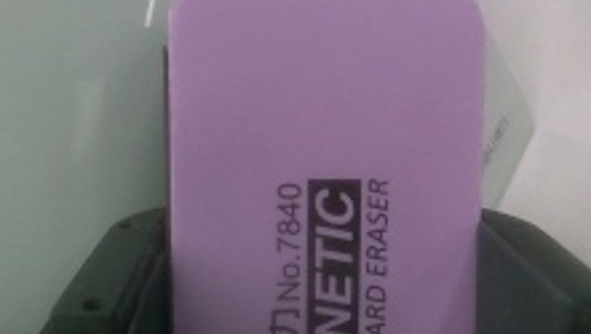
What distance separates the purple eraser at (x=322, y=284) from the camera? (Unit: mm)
Estimated at 82 mm.
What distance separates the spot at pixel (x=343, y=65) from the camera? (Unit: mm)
Estimated at 86 mm.
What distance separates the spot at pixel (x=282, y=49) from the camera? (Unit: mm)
Estimated at 84 mm.
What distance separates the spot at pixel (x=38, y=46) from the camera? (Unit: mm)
Estimated at 103 mm.
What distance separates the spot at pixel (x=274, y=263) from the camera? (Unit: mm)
Estimated at 81 mm.
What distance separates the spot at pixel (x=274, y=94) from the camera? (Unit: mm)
Estimated at 83 mm.
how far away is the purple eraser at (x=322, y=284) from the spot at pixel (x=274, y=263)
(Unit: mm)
Roughly 8 mm.
